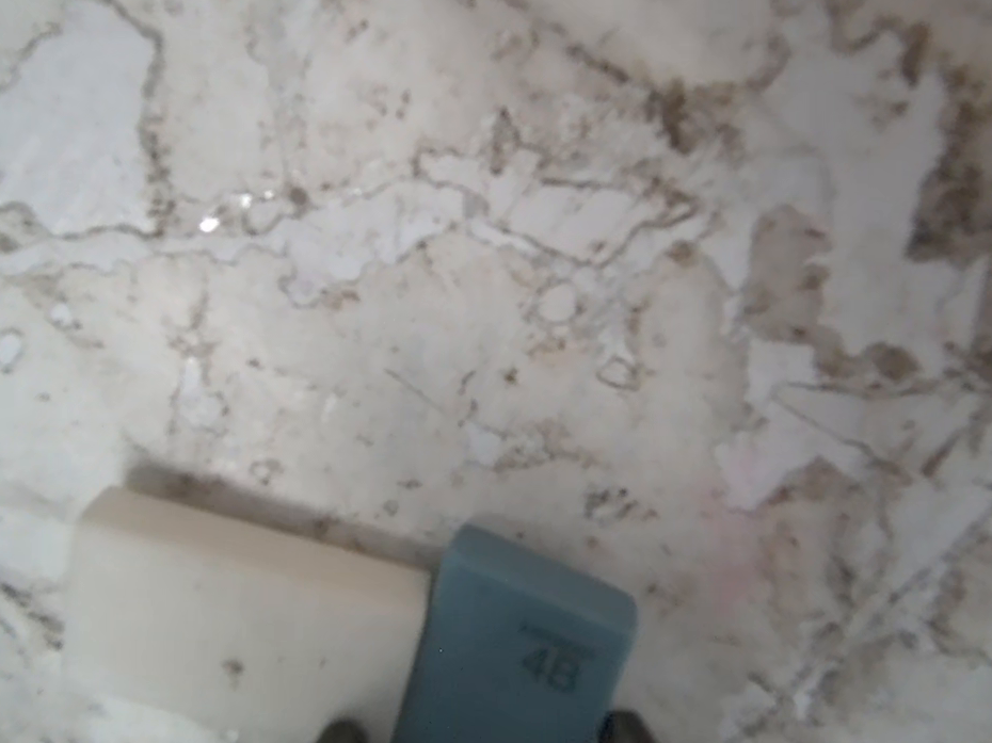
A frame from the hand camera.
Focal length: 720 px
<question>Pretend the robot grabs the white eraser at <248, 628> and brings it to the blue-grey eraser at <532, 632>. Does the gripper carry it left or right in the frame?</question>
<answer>Right</answer>
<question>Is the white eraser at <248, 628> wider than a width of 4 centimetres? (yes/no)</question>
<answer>No</answer>
